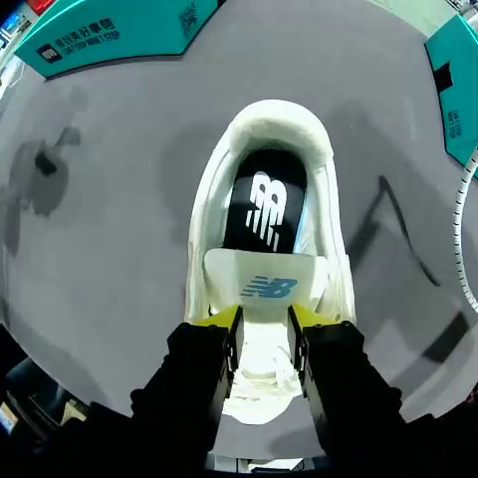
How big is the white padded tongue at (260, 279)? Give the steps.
Actual size ≈ 6.9 cm
Opposite edges: (206, 279), (327, 279)
Size in pixels = 327 - 206 = 121 px
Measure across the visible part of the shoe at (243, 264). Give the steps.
Actual size ≈ 8.9 cm
Opposite edges: (188, 273), (343, 249)
Size in pixels = √((343 - 188)² + (273 - 249)²) = 157 px
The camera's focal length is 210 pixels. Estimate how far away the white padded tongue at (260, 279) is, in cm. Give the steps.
Depth = focal length · actual size / size in pixels = 210 · 6.9 / 121 = 12.0 cm
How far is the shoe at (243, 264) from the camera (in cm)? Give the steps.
Depth = focal length · actual size / size in pixels = 210 · 8.9 / 157 = 11.9 cm
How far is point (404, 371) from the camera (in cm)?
22.3
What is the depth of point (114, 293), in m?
0.189
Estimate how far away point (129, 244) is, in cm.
19.0
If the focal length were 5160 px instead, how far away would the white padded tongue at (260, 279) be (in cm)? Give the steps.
Depth = focal length · actual size / size in pixels = 5160 · 6.9 / 121 = 294.2 cm
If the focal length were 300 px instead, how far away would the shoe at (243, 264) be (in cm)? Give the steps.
Depth = focal length · actual size / size in pixels = 300 · 8.9 / 157 = 17.0 cm
